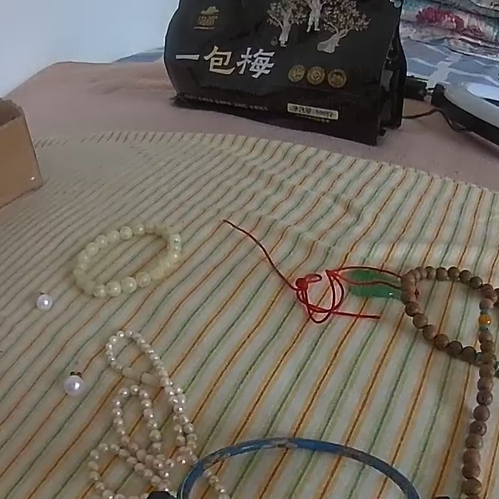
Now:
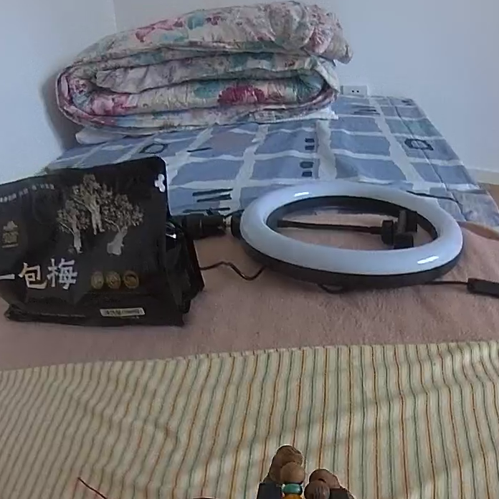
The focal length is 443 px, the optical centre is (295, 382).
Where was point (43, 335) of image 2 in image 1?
[212, 118]
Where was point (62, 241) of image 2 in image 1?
[265, 33]
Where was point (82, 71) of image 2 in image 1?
out of view
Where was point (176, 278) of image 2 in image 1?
[382, 100]
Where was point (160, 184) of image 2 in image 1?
[395, 0]
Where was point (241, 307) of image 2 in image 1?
[439, 149]
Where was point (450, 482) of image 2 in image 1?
out of view
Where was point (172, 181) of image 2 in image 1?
hidden
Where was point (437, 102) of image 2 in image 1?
out of view
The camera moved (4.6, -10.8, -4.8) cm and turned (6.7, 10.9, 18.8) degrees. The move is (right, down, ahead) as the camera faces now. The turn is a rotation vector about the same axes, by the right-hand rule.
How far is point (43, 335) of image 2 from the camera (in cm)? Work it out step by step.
Same point in image 1: (212, 118)
Lens distortion: too large to triangulate
Depth by eye ≈ 39.7 cm
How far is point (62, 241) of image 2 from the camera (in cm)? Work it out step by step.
Same point in image 1: (265, 33)
Lens distortion: too large to triangulate
Depth by eye ≈ 36.5 cm
